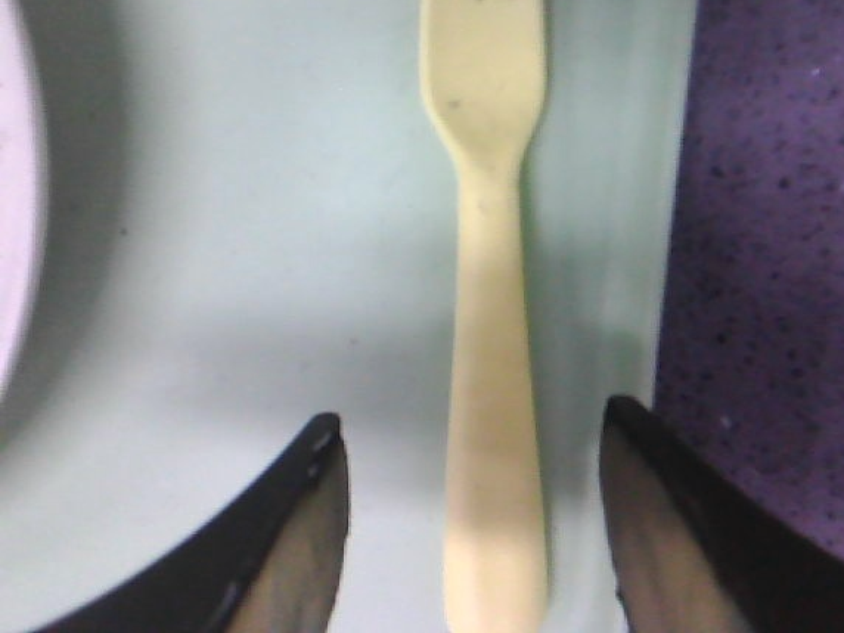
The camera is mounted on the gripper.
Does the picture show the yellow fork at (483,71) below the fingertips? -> No.
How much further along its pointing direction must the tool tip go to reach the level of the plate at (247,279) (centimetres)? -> Approx. 4.5 centimetres.
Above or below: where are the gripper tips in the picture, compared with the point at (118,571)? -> In the picture, the gripper tips are above the point at (118,571).
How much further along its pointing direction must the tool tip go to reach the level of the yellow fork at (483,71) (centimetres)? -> Approx. 5.5 centimetres.
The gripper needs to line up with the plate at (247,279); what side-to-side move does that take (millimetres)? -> My estimate is 50 millimetres left.
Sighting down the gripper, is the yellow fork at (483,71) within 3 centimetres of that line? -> No
